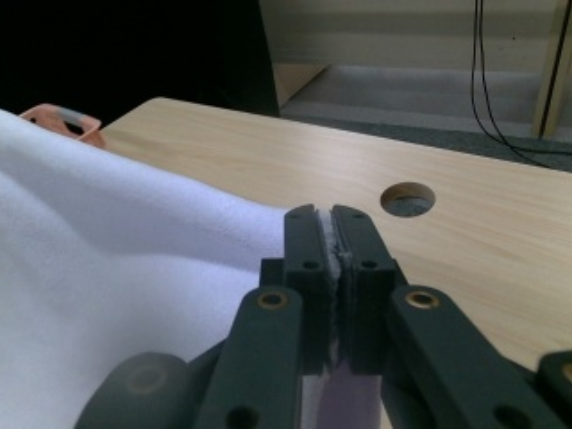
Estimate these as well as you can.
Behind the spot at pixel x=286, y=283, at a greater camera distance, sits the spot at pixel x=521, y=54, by 110.5 cm.
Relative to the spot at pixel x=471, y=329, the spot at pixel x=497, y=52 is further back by 115.4 cm.
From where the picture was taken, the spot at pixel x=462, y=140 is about 141.2 cm away.
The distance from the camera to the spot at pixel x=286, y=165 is 45.0 cm.
